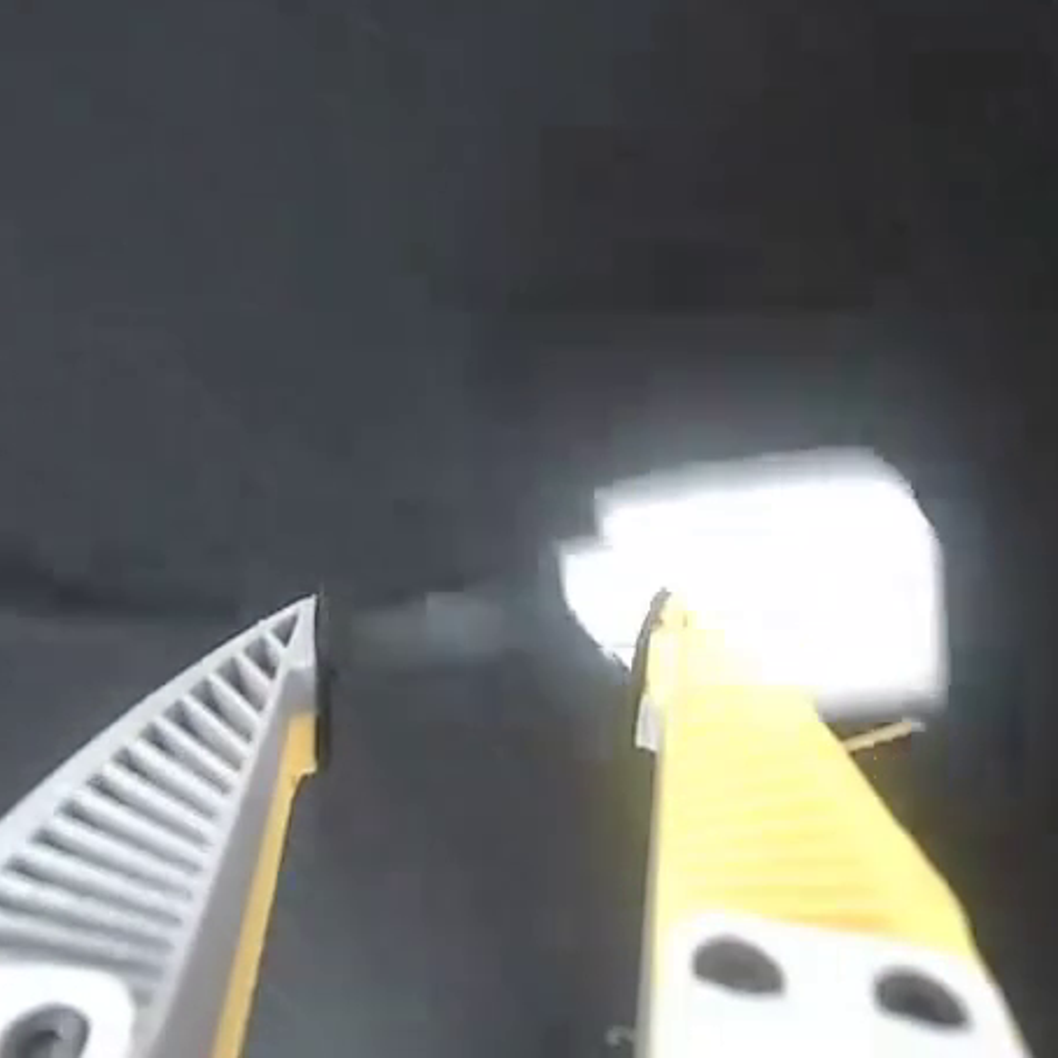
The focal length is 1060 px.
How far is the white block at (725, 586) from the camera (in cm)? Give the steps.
True size: about 6.7 cm
Endpoints: (563, 591), (943, 580)
Size in pixels = sqrt((943 - 563)^2 + (591 - 580)^2) = 380 px
Distance from the camera = focal length * true size / size in pixels = 1060 * 6.7 / 380 = 18.7 cm
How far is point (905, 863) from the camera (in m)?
0.085
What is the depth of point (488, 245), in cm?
17.2
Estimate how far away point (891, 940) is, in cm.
7.8
